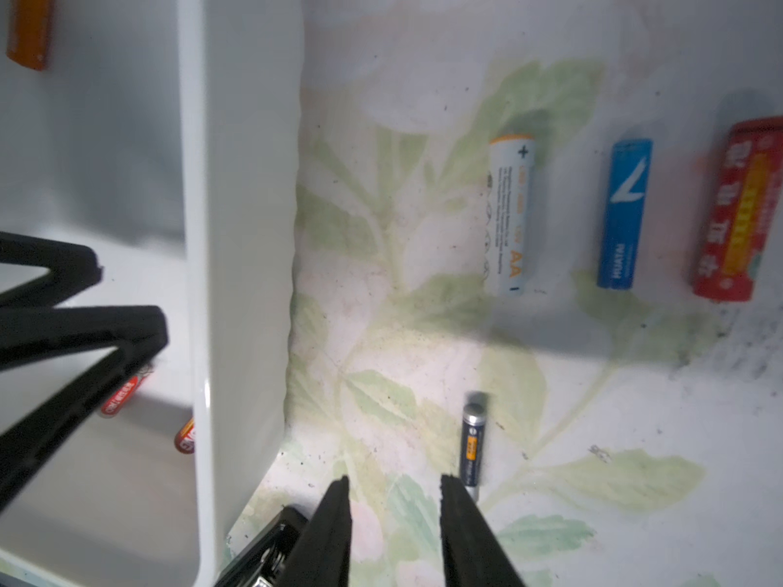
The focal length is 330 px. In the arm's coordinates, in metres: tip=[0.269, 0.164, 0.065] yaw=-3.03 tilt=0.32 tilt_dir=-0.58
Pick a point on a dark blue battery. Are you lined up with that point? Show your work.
Dark blue battery: pixel (472, 446)
Where the gripper would land: (417, 393)
Gap right in the image: about 0.024 m
Gap up in the image: about -0.015 m
Image right, in the arm's axes = (cos(yaw), sin(yaw)) = (cos(-3.03), sin(-3.03)) = (-0.994, -0.111)
Image up, in the arm's axes = (-sin(yaw), cos(yaw)) = (0.111, -0.994)
Move = gap right * image right + gap up * image up = 0.024 * (-0.994, -0.111) + (-0.015) * (0.111, -0.994) = (-0.026, 0.012) m
Target = tip + move = (0.269, 0.164) + (-0.026, 0.012) = (0.243, 0.176) m
Distance to move = sqrt((-0.026)^2 + 0.012^2) = 0.029 m
Lined up (within 0.02 m)? 0.029 >= 0.02, so no
